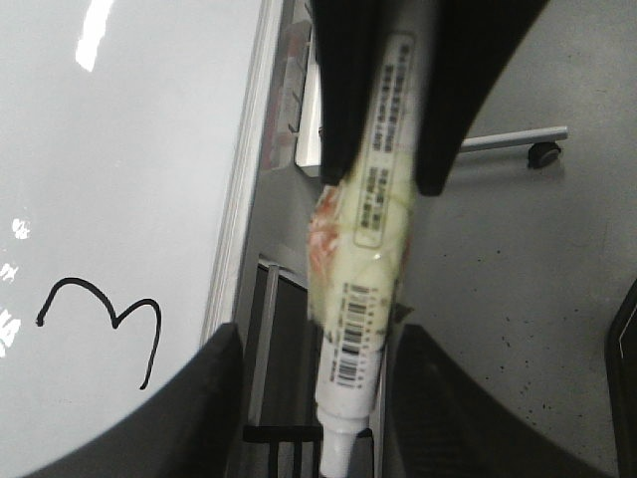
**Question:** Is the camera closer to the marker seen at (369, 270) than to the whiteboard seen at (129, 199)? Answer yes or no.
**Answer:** Yes

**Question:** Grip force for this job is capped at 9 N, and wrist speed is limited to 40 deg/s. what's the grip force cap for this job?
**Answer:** 9 N

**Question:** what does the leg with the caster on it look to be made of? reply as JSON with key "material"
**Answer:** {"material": "metal"}

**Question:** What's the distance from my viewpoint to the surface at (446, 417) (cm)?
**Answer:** 7.9 cm

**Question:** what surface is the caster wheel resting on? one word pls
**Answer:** Floor

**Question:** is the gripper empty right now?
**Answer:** No, it's holding something.

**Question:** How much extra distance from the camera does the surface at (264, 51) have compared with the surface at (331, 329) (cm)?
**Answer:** 27.7 cm

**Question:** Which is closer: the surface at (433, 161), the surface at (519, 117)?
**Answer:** The surface at (433, 161)

